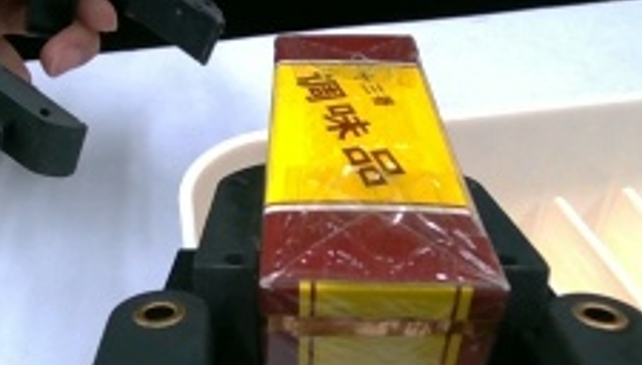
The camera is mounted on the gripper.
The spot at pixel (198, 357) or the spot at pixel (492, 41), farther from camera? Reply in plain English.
Between the spot at pixel (198, 357) and the spot at pixel (492, 41), the greater distance from the camera belongs to the spot at pixel (492, 41).

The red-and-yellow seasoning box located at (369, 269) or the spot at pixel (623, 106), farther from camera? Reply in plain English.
Between the red-and-yellow seasoning box located at (369, 269) and the spot at pixel (623, 106), the greater distance from the camera belongs to the spot at pixel (623, 106).

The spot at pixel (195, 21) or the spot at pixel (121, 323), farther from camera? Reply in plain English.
Between the spot at pixel (195, 21) and the spot at pixel (121, 323), the greater distance from the camera belongs to the spot at pixel (195, 21).

